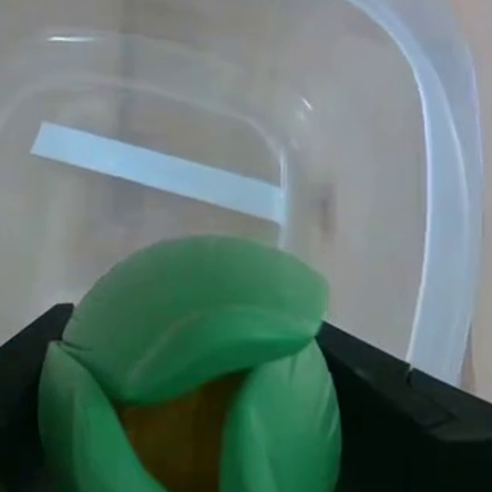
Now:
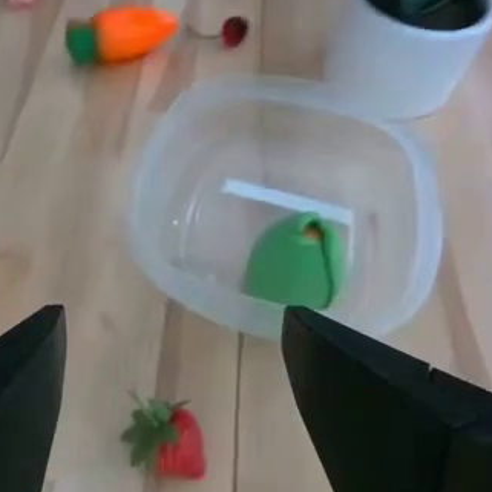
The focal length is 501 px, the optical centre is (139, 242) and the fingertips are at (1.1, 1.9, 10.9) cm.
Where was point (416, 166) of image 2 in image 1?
[423, 91]
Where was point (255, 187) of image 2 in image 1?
[99, 142]
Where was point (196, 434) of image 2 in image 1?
out of view
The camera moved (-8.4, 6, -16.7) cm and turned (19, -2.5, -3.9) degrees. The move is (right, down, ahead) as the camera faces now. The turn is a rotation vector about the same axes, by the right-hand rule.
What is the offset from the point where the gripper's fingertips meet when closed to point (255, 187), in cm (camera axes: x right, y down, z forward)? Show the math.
In image 1: (99, 142)
Lens distortion: small
Corrected for the turn = (99, 142) rotated by (-19, 2.5, 3.9) degrees = (123, 308)
Disparity in x = 123 - 255 = -132 px
Pixels from centre = 123 - 139 = -16 px
Depth = (focal length × move right - pixels from centre × move ahead) / disparity = (501 × (-8.4) - (-16) × (-16.7)) / (-132) = (-4208.4 - 267.2) / (-132) = -4475.6 / (-132) = 33.9 cm
Right of the camera = (x - centre x) × depth / focal length = (255 - 139) × 33.9 / 501 = 7.8 cm
Down from the camera = (y - centre y) × depth / focal length = (187 - 242) × 33.9 / 501 = -3.7 cm
Offset = (right, down, depth) - fingertips = (7.8, -3.7, 33.9) - (1.1, 1.9, 10.9) = (6.7, -5.6, 23.0) cm
Would the fingertips close on that exact spot? no
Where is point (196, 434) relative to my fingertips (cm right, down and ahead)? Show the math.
In image 1: out of view, so can't triangulate
Depth by eye ≈ 23.9 cm
Right of the camera = (x - centre x) × depth / focal length = (196 - 139) × 23.9 / 501 = 2.7 cm
Down from the camera = (y - centre y) × depth / focal length = (434 - 242) × 23.9 / 501 = 9.2 cm
Offset = (right, down, depth) - fingertips = (2.7, 9.2, 23.9) - (1.1, 1.9, 10.9) = (1.6, 7.3, 13.0) cm
Would the fingertips close on that exact spot? no
